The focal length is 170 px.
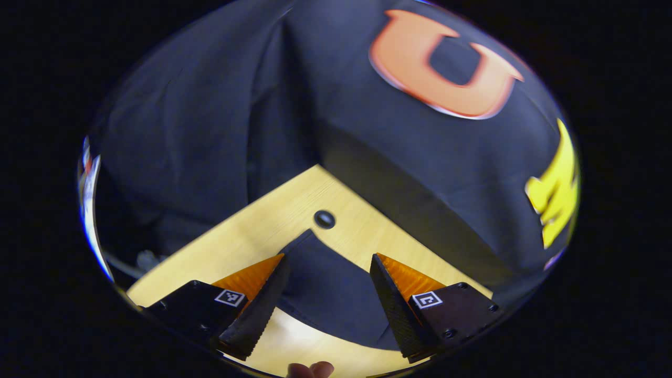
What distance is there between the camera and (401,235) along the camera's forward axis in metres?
0.444

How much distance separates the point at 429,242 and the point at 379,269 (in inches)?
16.21

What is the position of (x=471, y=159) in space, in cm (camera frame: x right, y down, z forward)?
(26.9, -7.2, 24.2)

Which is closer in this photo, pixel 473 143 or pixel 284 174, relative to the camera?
pixel 473 143

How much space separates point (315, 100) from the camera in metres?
0.352

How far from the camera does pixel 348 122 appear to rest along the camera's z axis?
343 millimetres

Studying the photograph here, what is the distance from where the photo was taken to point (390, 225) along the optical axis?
0.455 meters

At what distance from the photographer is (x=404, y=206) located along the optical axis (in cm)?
40.5

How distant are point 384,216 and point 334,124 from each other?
31.6cm

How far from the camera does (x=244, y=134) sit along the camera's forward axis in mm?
470

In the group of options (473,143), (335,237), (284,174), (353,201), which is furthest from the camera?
(284,174)

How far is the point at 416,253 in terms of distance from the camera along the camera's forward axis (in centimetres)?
41.8

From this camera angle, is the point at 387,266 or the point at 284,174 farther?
the point at 284,174

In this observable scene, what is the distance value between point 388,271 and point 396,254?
13.26 inches

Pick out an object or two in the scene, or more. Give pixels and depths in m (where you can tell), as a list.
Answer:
- dark jeans (326, 294)
- light wooden table (251, 231): 0.300 m

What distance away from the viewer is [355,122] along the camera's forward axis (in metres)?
0.335

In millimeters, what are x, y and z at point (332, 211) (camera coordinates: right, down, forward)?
(-4, 55, 413)

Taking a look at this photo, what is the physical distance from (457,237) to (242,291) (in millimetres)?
488
